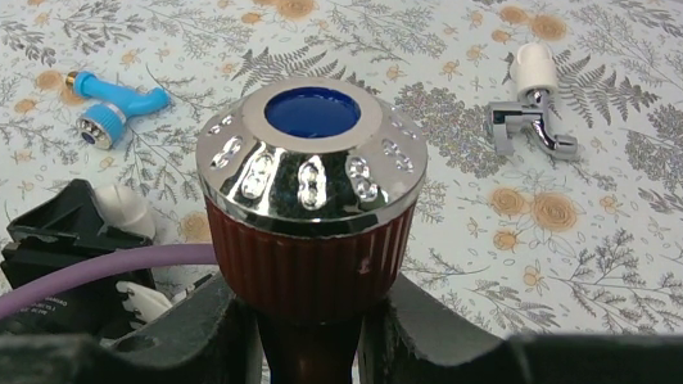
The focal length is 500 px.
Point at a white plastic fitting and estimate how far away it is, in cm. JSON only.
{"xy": [532, 69], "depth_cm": 48.3}
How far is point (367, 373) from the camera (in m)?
0.102
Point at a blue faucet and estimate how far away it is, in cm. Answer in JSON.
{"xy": [102, 125], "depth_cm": 47.2}
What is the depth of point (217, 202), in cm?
7.9
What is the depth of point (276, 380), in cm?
11.0
